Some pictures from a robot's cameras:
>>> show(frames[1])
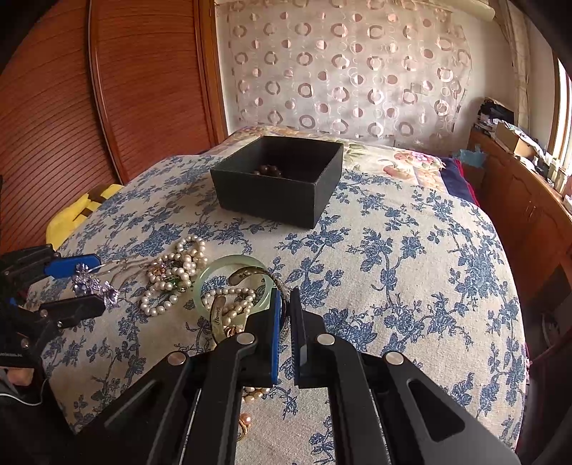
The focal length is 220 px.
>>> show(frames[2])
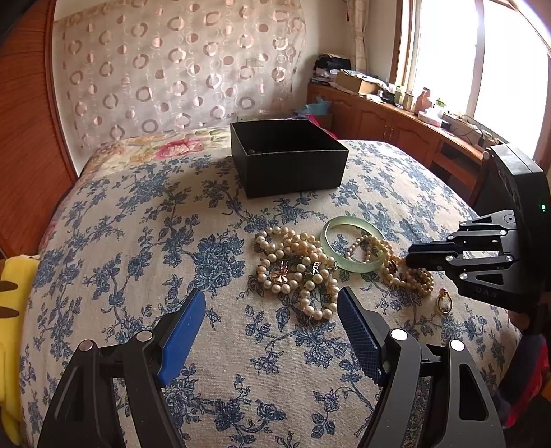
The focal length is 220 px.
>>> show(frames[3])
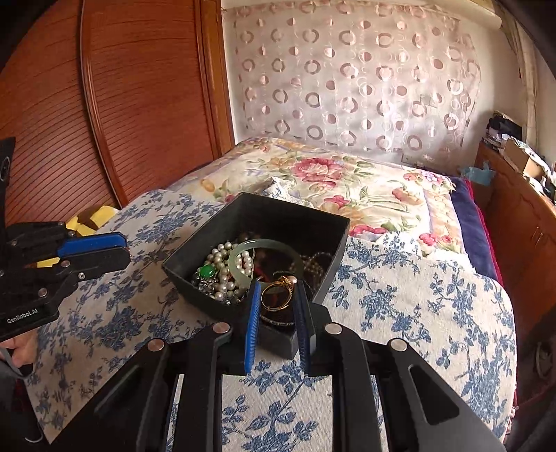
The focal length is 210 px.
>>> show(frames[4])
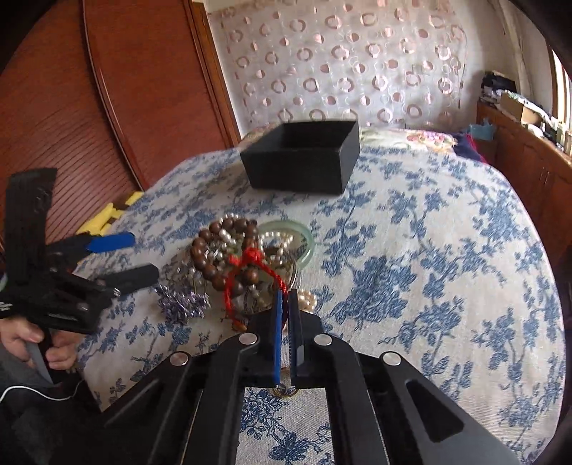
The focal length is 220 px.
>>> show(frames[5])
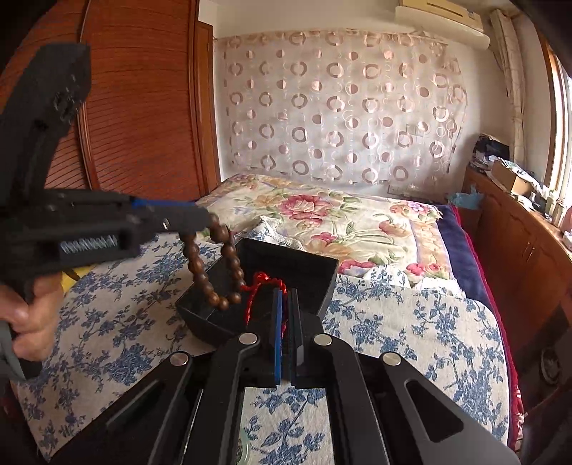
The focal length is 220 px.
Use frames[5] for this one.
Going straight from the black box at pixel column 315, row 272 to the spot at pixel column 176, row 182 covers 44.1 inches.
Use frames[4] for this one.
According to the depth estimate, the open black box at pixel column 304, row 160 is 9.0 inches from the camera.
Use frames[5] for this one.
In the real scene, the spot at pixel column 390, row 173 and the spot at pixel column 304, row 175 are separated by 31.9 inches, point to point.
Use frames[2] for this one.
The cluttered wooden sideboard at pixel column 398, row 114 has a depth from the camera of 47.2 inches.
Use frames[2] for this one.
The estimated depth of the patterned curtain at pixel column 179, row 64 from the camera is 55.5 inches.
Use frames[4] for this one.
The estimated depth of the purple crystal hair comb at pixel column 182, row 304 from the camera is 6.4 inches.
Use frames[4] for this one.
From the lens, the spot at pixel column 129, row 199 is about 23.7 inches away.
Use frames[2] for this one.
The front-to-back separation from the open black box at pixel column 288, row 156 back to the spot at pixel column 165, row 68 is 45.0 inches.
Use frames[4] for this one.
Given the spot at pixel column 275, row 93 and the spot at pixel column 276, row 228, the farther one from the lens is the spot at pixel column 275, row 93.
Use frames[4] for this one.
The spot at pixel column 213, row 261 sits 7.5 inches from the camera.
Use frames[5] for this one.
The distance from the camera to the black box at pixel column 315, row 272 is 9.9 inches.
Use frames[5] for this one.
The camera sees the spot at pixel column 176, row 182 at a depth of 43.0 inches.
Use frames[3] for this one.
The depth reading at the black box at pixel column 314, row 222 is 8.3 inches.
